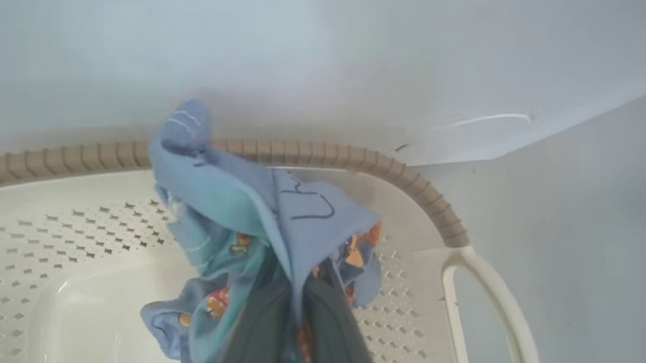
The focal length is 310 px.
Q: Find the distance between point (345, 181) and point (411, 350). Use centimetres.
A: 11.2 cm.
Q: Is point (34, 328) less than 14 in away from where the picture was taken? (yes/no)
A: Yes.
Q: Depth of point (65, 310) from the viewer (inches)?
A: 8.5 in.
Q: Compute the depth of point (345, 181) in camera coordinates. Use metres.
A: 0.159 m.
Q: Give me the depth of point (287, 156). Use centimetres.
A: 14.2 cm.
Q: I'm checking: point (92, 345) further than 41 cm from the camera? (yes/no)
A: No.
